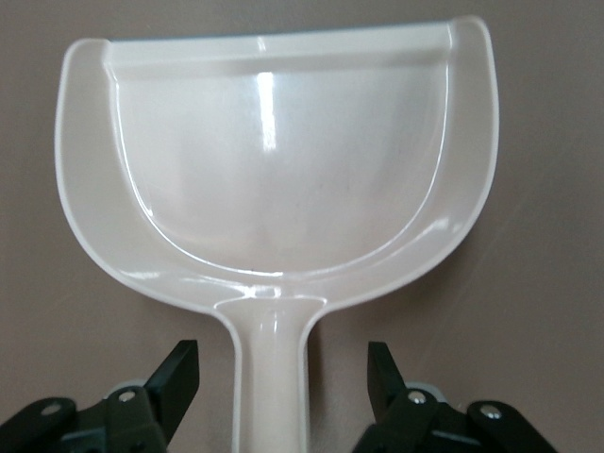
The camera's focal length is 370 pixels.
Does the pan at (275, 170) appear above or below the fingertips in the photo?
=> above
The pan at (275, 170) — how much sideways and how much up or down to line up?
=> 0.8 cm to the left, then 9.3 cm up
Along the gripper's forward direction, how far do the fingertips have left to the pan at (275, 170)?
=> 6.3 cm
